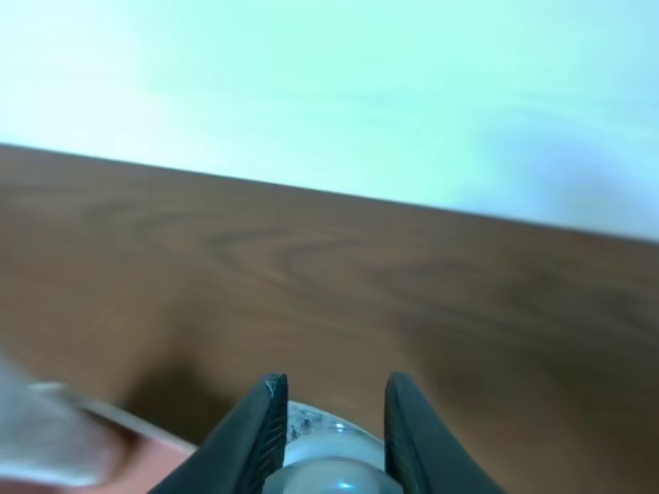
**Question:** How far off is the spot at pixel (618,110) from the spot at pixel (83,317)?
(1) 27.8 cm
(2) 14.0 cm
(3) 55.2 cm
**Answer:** (3) 55.2 cm

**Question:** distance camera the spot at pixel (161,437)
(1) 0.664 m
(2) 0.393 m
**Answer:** (2) 0.393 m

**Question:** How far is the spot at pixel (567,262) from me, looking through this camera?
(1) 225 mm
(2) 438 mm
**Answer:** (2) 438 mm

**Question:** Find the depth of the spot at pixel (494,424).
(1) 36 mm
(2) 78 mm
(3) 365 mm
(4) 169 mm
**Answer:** (3) 365 mm

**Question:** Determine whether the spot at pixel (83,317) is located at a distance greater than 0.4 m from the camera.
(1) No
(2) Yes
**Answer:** (2) Yes

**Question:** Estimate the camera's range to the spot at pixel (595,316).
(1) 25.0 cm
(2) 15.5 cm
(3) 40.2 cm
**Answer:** (3) 40.2 cm

